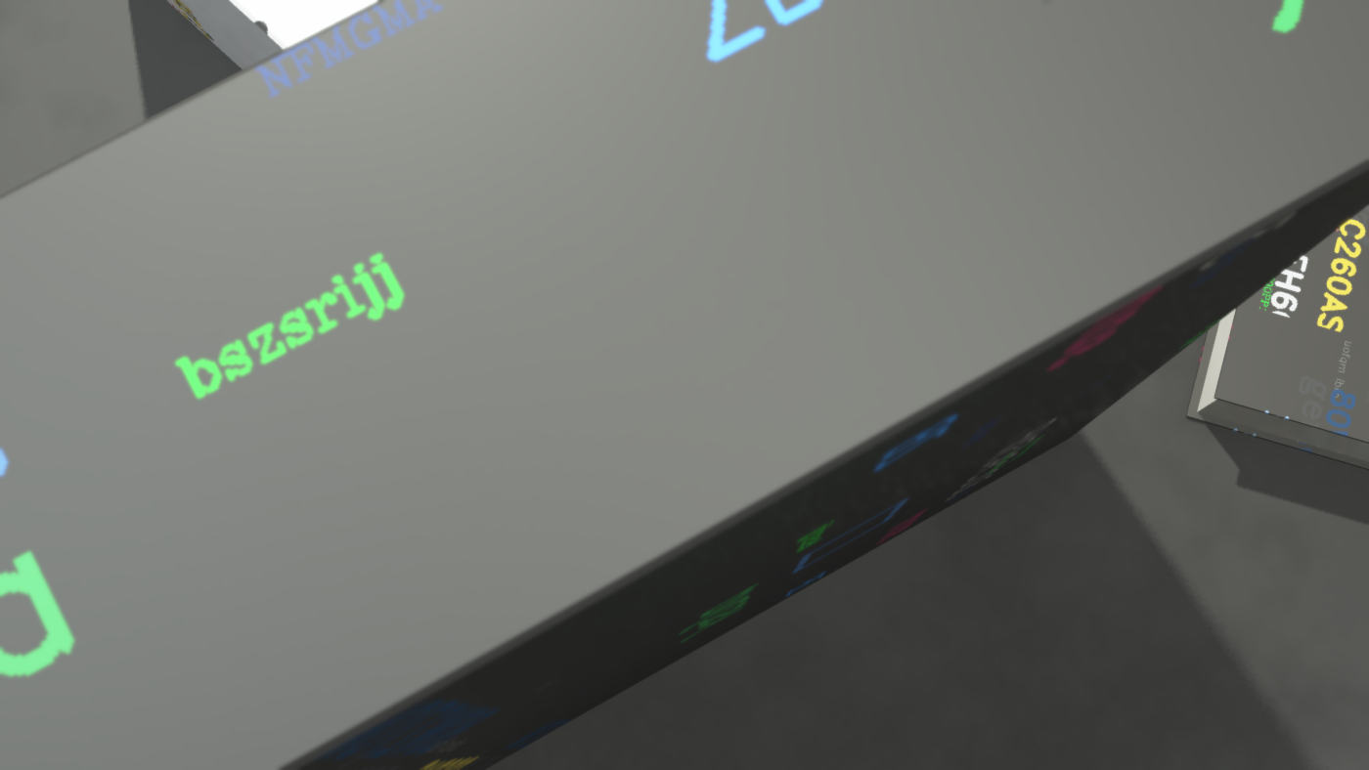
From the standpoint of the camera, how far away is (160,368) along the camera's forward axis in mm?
166

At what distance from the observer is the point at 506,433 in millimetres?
165

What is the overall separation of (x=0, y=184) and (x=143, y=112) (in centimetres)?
3.5

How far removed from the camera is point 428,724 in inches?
7.49

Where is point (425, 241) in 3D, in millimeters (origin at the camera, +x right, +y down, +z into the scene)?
(-25, -14, 169)

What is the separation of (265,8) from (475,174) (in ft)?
0.558

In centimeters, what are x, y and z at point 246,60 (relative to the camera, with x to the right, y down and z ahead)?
(-9.4, -7.0, 37.7)

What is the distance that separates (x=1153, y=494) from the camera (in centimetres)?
37.9

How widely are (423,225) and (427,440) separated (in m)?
0.021

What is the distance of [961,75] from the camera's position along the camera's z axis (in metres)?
0.172

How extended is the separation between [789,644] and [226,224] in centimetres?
22.5

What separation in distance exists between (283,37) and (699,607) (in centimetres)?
14.2

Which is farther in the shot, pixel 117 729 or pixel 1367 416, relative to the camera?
pixel 1367 416

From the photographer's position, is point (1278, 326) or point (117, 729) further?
point (1278, 326)

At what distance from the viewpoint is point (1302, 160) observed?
0.170 meters

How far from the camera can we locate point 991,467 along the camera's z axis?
31.8cm

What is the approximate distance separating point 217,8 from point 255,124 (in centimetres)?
18.8

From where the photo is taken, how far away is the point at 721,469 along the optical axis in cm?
16.4

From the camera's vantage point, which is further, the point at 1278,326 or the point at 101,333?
the point at 1278,326

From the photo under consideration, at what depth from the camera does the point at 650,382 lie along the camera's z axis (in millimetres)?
166

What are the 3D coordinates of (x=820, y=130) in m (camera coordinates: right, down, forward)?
(0.013, -0.025, 0.171)
